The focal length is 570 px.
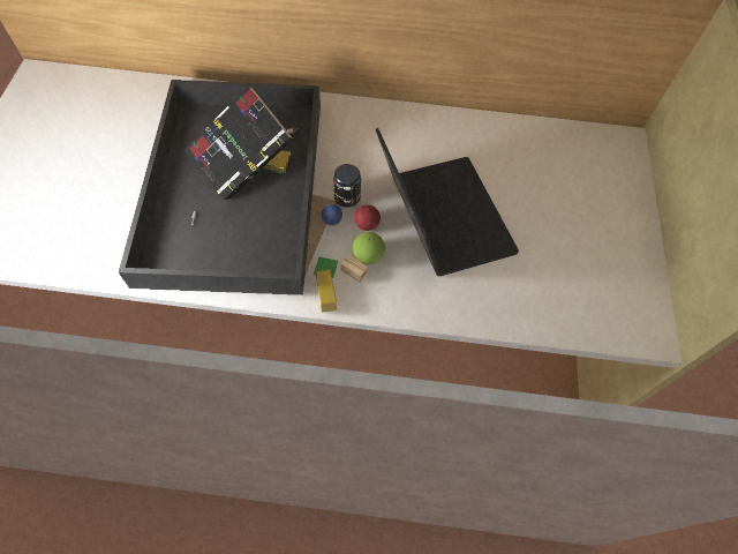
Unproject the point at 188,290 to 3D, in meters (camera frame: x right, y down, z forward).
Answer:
(-0.415, 0.031, 1.320)

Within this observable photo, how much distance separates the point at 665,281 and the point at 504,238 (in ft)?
1.296

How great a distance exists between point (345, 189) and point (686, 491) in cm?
91.8

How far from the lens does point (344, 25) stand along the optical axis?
57.52 inches

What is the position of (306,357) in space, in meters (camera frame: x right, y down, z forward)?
(-0.210, 0.268, 1.920)

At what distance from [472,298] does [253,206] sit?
588 mm

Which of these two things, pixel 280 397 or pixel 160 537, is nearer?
pixel 280 397

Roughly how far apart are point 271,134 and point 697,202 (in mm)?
988

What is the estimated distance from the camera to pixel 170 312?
198.5 cm

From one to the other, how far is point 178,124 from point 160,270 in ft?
1.676

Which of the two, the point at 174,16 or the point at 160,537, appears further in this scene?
the point at 160,537

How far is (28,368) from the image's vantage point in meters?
0.782

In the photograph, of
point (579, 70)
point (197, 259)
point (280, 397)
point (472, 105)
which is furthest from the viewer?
point (472, 105)

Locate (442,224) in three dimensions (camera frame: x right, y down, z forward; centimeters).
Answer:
(18.1, -13.0, 142.0)

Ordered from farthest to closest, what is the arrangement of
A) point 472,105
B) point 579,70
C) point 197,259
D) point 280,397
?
1. point 472,105
2. point 579,70
3. point 197,259
4. point 280,397

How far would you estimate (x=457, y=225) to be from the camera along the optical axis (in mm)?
1420

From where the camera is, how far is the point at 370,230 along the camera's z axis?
1.404 metres

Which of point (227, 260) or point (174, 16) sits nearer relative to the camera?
point (227, 260)

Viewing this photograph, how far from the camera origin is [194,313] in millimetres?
1986

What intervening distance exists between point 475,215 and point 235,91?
73.2 cm

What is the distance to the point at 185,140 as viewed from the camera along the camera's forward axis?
5.054ft

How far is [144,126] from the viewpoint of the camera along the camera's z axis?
61.57 inches

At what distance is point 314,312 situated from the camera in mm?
1307
